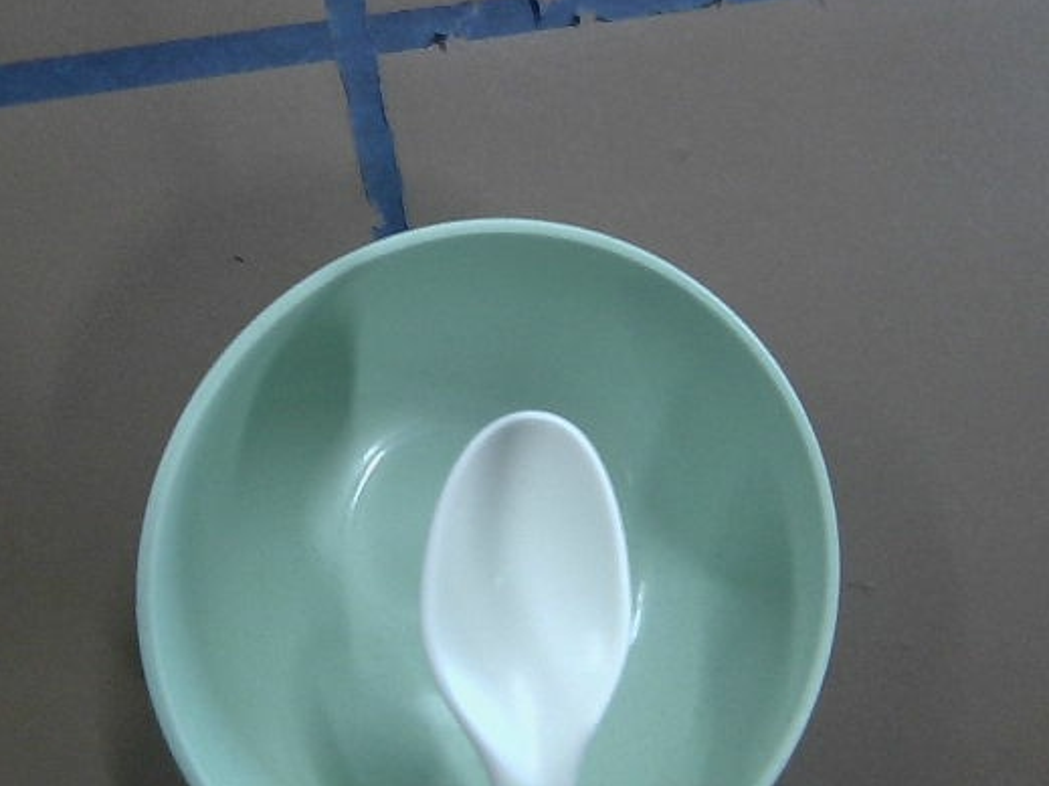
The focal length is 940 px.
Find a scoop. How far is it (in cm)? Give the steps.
Position in the image: (528, 591)
Endpoints: (423, 632), (633, 632)
Apparent span = 633 - 423 = 210 px
True span ≈ 3.8 cm
Depth = focal length · true span / apparent span = 940 · 3.8 / 210 = 17.0 cm
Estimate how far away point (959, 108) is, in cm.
26.2
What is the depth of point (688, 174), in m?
0.246
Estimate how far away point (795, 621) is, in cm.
19.7
